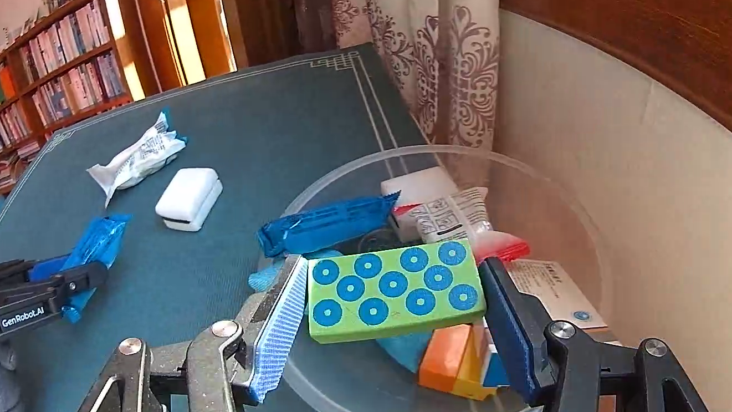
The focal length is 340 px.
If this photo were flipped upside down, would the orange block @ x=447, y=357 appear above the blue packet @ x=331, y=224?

yes

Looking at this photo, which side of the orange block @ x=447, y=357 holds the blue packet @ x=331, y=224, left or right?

left

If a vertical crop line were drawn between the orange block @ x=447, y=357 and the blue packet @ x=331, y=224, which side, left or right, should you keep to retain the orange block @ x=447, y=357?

right

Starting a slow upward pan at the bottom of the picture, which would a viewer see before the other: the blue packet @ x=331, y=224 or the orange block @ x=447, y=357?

the orange block

